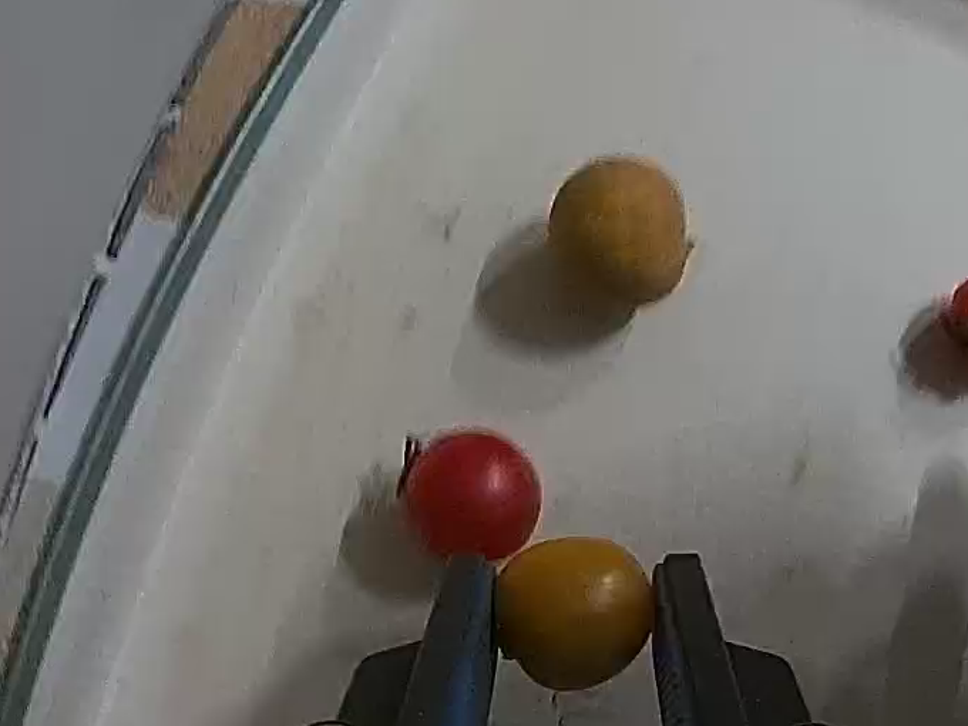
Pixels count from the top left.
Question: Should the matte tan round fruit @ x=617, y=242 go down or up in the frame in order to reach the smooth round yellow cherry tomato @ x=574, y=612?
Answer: down

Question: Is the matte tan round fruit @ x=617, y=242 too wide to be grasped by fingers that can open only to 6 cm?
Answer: No.

